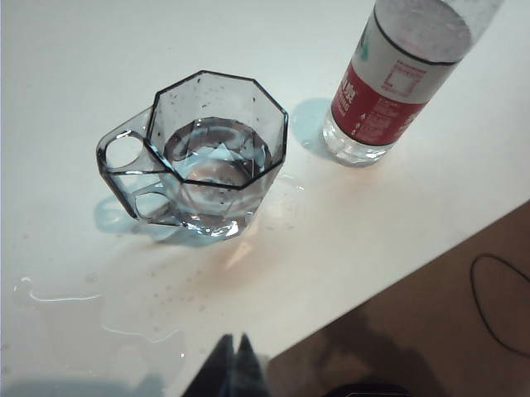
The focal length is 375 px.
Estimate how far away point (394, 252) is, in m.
0.307
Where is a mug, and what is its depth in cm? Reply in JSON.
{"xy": [211, 157], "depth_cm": 30.5}
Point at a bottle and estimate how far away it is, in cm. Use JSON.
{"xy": [389, 83], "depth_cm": 24.6}
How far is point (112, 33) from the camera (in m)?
0.358
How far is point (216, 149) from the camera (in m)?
0.305
